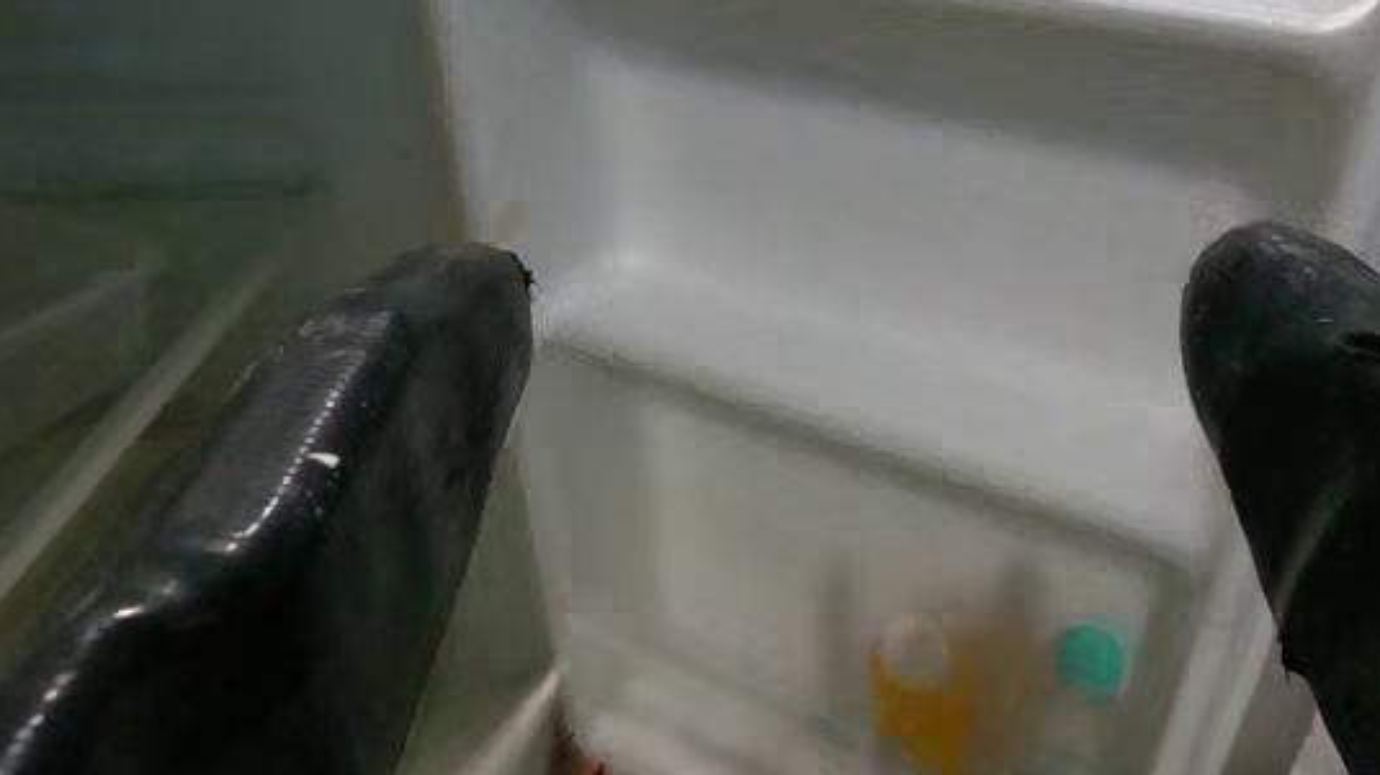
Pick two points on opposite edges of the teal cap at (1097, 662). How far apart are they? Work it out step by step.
Real span ≈ 3.0 cm
Opposite edges: (1056, 662), (1123, 662)
Span in the image = 1123 − 1056 = 67 px
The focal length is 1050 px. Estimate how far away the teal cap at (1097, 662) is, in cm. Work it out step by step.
Distance = focal length × real span ÷ span in the image = 1050 × 3.0 ÷ 67 = 47.0 cm
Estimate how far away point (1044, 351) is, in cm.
43.2
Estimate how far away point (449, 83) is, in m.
0.42
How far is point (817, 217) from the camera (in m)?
0.46
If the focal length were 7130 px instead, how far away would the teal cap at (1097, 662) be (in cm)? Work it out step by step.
Distance = focal length × real span ÷ span in the image = 7130 × 3.0 ÷ 67 = 319.3 cm
